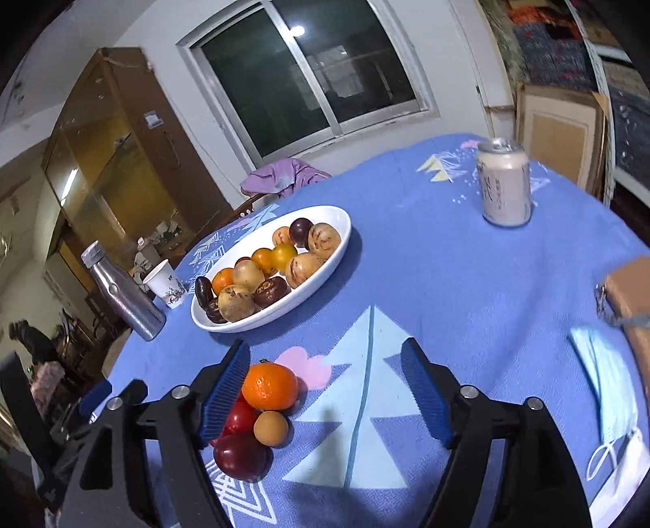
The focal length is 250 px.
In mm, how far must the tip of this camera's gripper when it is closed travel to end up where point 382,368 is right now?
73

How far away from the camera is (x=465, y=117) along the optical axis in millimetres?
1015

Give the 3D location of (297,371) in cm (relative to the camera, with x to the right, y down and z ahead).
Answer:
(-2.6, 8.4, 21.2)

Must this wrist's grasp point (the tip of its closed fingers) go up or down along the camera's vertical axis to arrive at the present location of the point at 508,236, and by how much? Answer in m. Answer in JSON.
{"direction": "up", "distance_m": 0.080}

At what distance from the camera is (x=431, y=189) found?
1.151 ft

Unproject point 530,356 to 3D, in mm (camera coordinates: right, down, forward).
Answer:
(141, 55, 124)

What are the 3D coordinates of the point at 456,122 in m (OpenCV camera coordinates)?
(0.712, -0.848, 1.047)

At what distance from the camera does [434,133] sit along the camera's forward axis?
3.658 ft

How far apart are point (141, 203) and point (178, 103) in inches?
26.72

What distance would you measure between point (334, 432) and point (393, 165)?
50.6 centimetres

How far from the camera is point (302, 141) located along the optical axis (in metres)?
1.363

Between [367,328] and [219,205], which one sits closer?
[367,328]

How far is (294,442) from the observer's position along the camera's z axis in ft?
0.523

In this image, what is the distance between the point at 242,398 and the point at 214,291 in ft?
0.605

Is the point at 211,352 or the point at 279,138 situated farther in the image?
the point at 279,138

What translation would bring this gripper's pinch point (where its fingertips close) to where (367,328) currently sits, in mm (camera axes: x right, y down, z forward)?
(35, 9, 87)

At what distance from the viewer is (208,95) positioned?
1.085m

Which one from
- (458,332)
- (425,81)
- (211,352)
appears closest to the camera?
(458,332)

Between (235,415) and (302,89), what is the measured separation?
1.552m

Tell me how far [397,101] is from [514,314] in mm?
1452

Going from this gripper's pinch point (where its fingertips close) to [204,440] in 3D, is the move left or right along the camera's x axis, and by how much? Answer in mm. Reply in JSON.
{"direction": "left", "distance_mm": 40}

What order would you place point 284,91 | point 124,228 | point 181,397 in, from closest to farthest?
point 181,397 → point 284,91 → point 124,228

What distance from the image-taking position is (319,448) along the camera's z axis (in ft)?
0.485

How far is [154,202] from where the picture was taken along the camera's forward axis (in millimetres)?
1247

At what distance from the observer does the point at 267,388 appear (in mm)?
166

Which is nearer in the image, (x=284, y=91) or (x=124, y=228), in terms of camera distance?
(x=284, y=91)

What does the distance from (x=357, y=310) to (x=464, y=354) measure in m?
0.111
